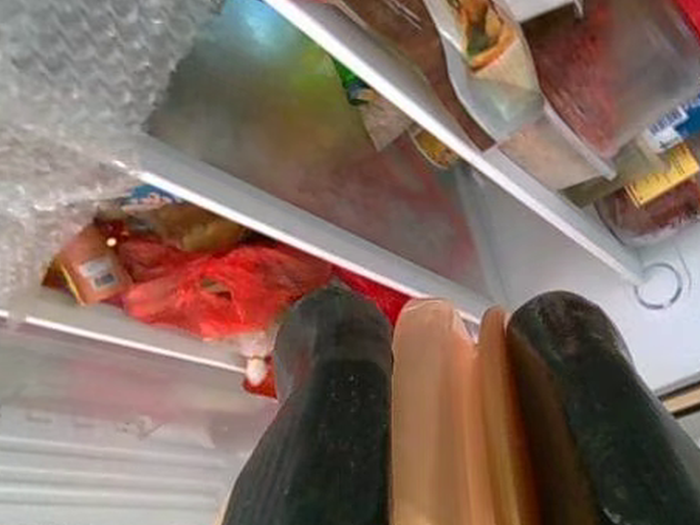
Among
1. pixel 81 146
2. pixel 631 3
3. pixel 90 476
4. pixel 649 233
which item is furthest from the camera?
pixel 90 476

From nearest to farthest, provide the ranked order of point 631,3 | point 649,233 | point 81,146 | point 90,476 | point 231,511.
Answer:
point 231,511 < point 81,146 < point 631,3 < point 649,233 < point 90,476

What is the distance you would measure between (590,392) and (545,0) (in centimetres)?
40.1

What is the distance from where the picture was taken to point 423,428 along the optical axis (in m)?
0.076

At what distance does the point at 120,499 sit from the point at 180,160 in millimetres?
571

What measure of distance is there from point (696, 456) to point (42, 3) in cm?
23.3

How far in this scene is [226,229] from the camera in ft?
2.024

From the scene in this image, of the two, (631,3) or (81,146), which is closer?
(81,146)

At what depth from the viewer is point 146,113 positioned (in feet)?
1.009

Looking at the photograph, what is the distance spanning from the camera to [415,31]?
1.093 ft

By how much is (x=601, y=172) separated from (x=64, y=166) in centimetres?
37.2

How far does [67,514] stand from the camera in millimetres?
777

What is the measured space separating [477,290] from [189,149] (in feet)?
1.207

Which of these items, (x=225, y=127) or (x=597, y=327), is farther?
(x=225, y=127)

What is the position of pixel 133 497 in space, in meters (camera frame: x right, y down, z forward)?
(-0.288, 0.316, 0.837)

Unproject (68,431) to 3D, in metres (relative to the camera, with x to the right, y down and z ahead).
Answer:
(-0.357, 0.217, 0.811)

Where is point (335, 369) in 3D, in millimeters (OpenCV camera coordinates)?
(-2, 13, 74)

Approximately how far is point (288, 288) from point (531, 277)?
0.935 ft

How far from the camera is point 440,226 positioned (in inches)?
27.84

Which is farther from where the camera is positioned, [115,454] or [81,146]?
[115,454]

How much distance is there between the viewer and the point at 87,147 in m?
0.299

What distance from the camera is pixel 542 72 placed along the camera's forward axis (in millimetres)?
420

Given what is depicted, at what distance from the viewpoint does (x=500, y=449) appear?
7.6 centimetres
